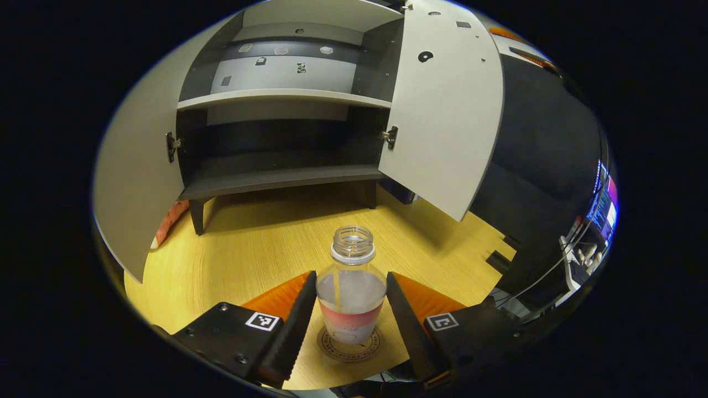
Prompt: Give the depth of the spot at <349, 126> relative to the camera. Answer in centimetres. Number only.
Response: 52.5

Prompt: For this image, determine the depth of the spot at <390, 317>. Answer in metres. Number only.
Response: 0.191

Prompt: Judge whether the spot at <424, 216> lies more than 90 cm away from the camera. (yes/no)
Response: No.

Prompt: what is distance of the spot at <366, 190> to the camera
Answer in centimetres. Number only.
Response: 42.4

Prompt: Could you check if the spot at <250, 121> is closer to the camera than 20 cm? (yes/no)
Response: No.

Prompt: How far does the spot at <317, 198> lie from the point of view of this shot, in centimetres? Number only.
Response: 45.5

